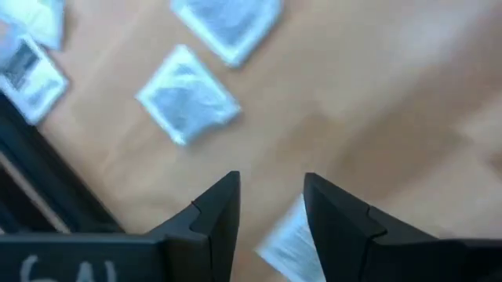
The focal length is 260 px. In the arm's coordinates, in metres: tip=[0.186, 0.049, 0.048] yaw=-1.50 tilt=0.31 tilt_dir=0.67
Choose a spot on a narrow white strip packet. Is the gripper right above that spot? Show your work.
Narrow white strip packet: pixel (35, 16)
Going straight down, the gripper lands at: (283, 165)
Gap right in the image ≈ -0.176 m
Gap up in the image ≈ 0.104 m
Image right, in the arm's axes = (cos(yaw), sin(yaw)) = (cos(-1.50), sin(-1.50)) = (0.071, -0.997)
Image up, in the arm's axes = (-sin(yaw), cos(yaw)) = (0.997, 0.071)
Move = gap right × image right + gap up × image up = -0.176 × (0.071, -0.997) + 0.104 × (0.997, 0.071) = (0.091, 0.183) m
Target = tip + move = (0.186, 0.049) + (0.091, 0.183) = (0.277, 0.232) m
Distance to move = √(0.091² + 0.183²) = 0.204 m
Lined up (within 0.02 m)? 0.204 ≥ 0.02, so no
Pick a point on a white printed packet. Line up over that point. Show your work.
White printed packet: pixel (189, 103)
Going straight down, the gripper lands at: (283, 165)
Gap right in the image ≈ -0.061 m
Gap up in the image ≈ 0.040 m
Image right, in the arm's axes = (cos(yaw), sin(yaw)) = (cos(-1.50), sin(-1.50)) = (0.071, -0.997)
Image up, in the arm's axes = (-sin(yaw), cos(yaw)) = (0.997, 0.071)
Move = gap right × image right + gap up × image up = -0.061 × (0.071, -0.997) + 0.040 × (0.997, 0.071) = (0.036, 0.064) m
Target = tip + move = (0.186, 0.049) + (0.036, 0.064) = (0.222, 0.113) m
Distance to move = √(0.036² + 0.064²) = 0.073 m
Lined up before the move (within 0.02 m)? 0.073 ≥ 0.02, so no
